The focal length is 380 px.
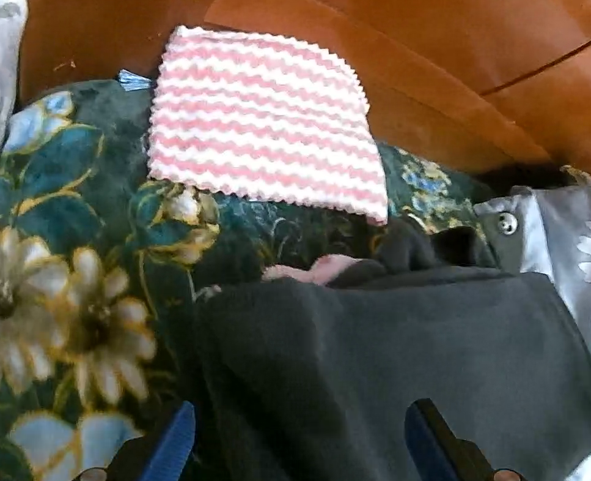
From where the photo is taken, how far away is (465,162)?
0.536 m

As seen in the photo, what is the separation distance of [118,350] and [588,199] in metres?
0.627

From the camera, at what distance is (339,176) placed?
31.3 centimetres

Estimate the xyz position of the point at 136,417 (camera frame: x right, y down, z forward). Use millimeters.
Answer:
(-91, 96, 179)

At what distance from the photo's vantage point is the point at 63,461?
14.6 cm

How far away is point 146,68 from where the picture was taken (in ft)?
0.882

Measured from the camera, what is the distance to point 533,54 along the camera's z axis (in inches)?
11.51

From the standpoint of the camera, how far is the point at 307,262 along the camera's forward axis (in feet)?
0.982

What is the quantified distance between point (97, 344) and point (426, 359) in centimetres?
18.0

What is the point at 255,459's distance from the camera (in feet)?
0.416

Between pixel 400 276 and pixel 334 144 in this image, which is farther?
pixel 334 144

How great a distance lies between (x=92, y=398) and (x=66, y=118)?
0.186m

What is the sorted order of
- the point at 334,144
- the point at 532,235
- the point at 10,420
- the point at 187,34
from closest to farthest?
the point at 10,420, the point at 187,34, the point at 334,144, the point at 532,235

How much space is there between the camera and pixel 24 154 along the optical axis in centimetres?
19.4

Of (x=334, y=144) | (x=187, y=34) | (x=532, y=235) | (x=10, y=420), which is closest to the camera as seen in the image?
(x=10, y=420)

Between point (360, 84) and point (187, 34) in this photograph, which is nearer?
point (187, 34)

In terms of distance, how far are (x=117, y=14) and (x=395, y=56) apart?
0.786 feet

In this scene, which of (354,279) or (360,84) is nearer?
(354,279)

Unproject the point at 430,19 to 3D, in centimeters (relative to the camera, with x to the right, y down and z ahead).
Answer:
(11.2, -19.3, 26.5)

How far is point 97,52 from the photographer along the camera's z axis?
0.778 feet

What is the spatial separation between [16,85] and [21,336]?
0.704 ft

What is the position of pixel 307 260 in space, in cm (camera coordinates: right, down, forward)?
(0.9, 1.6, 30.0)

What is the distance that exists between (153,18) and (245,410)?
0.264m
